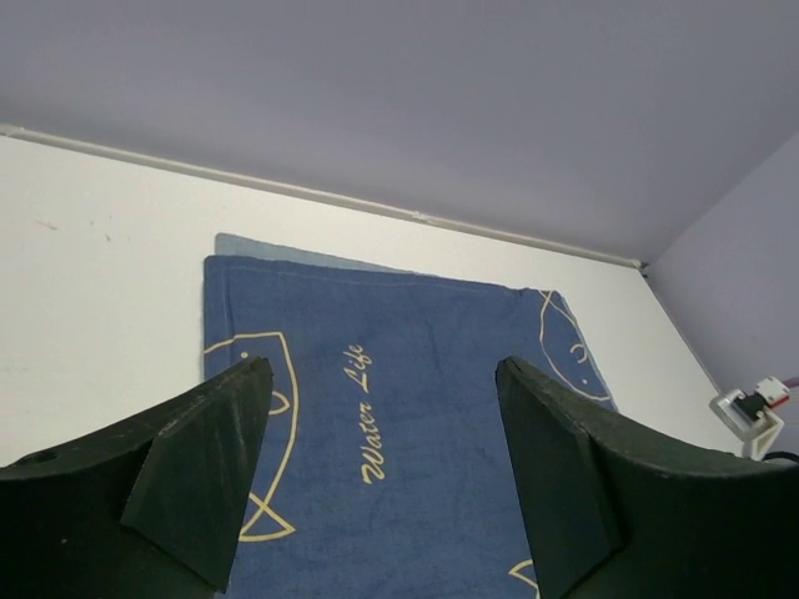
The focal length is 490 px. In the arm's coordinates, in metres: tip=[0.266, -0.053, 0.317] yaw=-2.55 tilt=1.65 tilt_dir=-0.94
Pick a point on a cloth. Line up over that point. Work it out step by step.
Cloth: pixel (383, 496)
Going straight down, the gripper lands at: (233, 594)
Gap right in the picture ≈ 0.115 m
Gap up in the picture ≈ 0.092 m
Picture right, in the arm's axes = (cos(yaw), sin(yaw)) = (cos(-2.55), sin(-2.55)) = (-0.830, -0.558)
Picture up, in the arm's axes = (-sin(yaw), cos(yaw)) = (0.558, -0.830)
Move = gap right × picture right + gap up × picture up = 0.115 × (-0.830, -0.558) + 0.092 × (0.558, -0.830) = (-0.044, -0.141) m
Goal = tip + move = (0.266, -0.053) + (-0.044, -0.141) = (0.222, -0.194) m
Length of the move = √((-0.044)² + (-0.141)²) = 0.148 m
Lined up before moving (within 0.02 m)? 0.148 ≥ 0.02, so no
